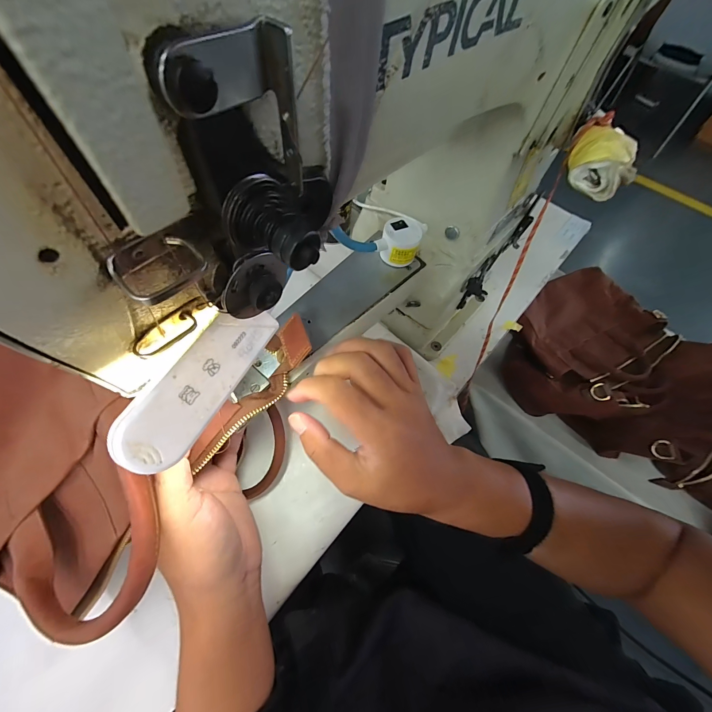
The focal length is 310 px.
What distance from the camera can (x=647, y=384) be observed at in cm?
58.6

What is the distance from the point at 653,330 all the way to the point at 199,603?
877 mm

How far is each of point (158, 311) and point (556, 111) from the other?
28.9 cm

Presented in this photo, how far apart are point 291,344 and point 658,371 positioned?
715mm

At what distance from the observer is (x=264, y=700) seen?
208 millimetres

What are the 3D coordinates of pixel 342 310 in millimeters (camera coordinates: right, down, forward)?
(-12, -42, 285)

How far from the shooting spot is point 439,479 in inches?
8.69

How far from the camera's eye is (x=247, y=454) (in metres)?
0.35

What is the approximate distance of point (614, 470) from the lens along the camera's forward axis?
590 millimetres

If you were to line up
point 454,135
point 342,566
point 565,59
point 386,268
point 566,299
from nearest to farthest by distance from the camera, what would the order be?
point 565,59 → point 454,135 → point 386,268 → point 566,299 → point 342,566

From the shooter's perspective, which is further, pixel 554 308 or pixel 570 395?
pixel 554 308

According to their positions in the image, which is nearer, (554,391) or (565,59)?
(565,59)

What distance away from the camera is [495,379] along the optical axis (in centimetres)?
66.0

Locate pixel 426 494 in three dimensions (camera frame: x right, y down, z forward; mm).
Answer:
(48, 94, 213)

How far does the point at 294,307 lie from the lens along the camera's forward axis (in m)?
0.28

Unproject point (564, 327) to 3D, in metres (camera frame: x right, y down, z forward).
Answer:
(0.433, -0.058, 0.651)

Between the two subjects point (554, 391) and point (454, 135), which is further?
point (554, 391)

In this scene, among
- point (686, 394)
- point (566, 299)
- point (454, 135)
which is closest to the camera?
point (454, 135)

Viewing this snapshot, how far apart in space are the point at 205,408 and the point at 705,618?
36.0cm

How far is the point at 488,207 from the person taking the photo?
27.6 centimetres

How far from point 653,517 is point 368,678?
0.34m

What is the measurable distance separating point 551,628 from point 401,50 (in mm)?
563

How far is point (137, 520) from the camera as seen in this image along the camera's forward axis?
0.583ft
